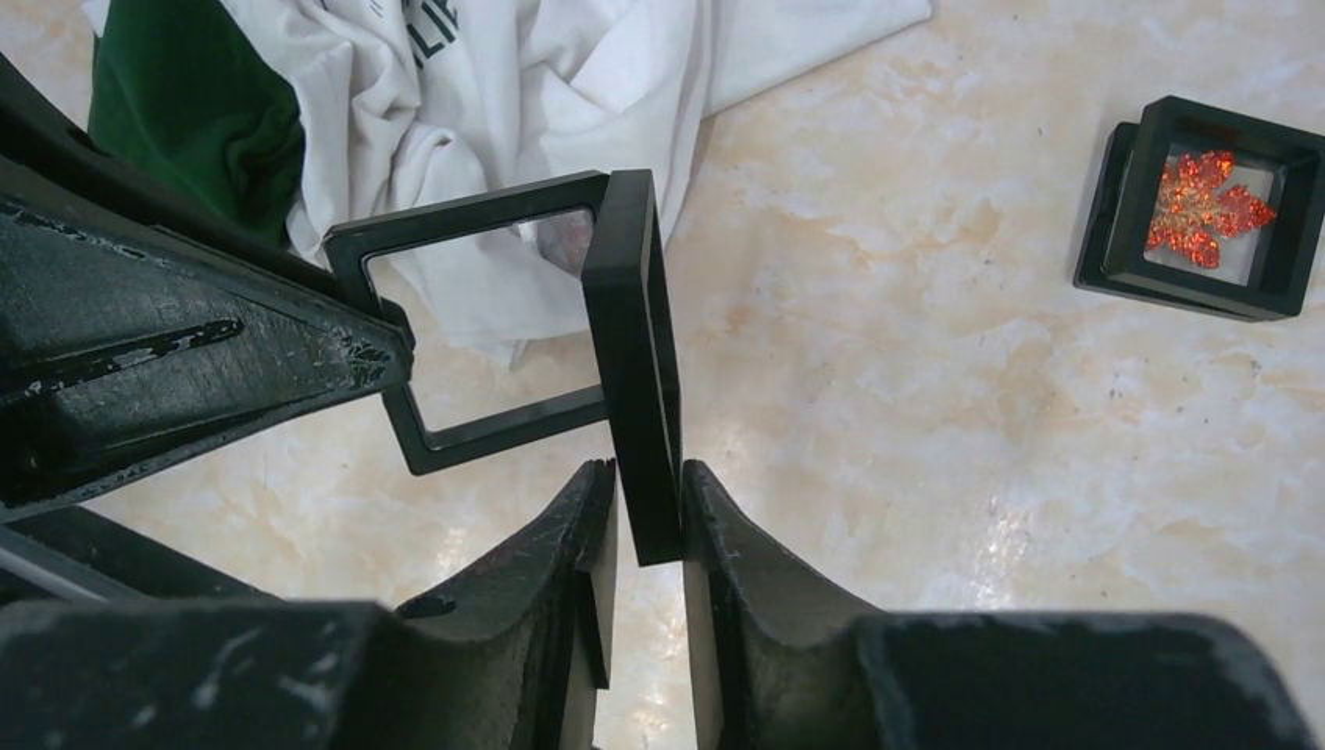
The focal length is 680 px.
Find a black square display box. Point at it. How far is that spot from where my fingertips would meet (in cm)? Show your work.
Where the fingertips would meet: at (644, 473), depth ≈ 14.9 cm
Black square display box: at (1253, 289), depth ≈ 24.9 cm
Forward = object depth − fingertip depth = 24.9 − 14.9 = 10.0 cm
Right of the fingertips ≈ 22.4 cm
Down from the fingertips ≈ -5.4 cm
Distance = √(forward² + right² + down²) = √(10.0² + 22.4² + (-5.4)²) = 25.1 cm
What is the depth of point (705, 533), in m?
0.101
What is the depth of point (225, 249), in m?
0.150
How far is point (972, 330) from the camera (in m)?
0.290
